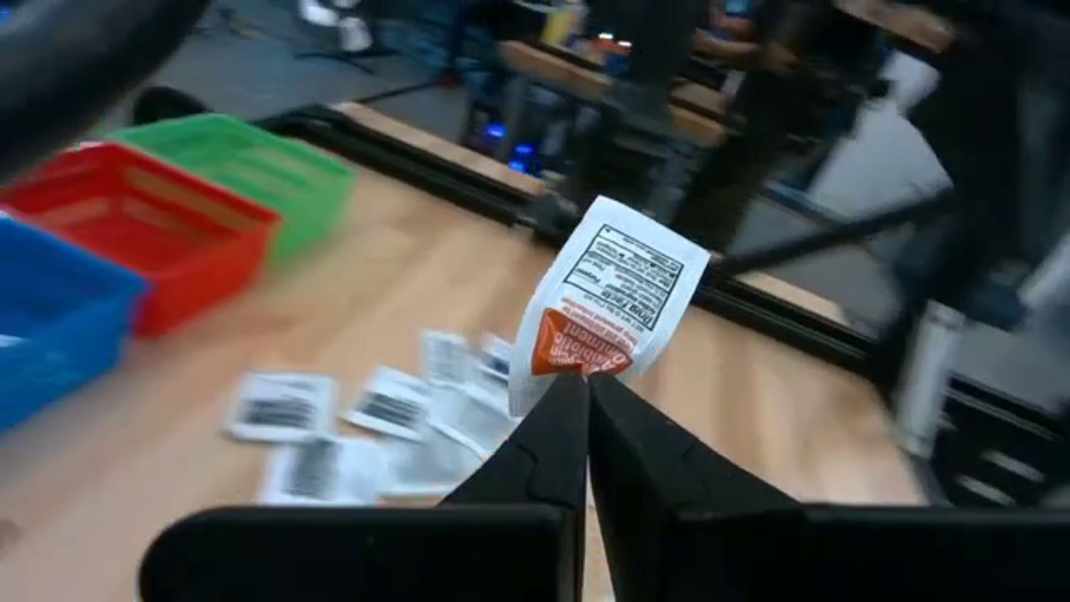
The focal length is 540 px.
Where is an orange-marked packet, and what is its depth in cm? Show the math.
Pixel: (614, 291)
Edge pixels: (535, 291), (655, 357)
Size in pixels = sqrt((655 - 535)**2 + (357 - 291)**2) = 137 px
Physical size ~ 2.9 cm
Depth = focal length * physical size / size in pixels = 540 * 2.9 / 137 = 11.4 cm
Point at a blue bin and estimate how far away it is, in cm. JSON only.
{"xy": [72, 295], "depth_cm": 29.8}
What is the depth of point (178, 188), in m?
0.392
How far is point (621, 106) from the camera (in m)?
0.529
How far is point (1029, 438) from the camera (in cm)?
55.8
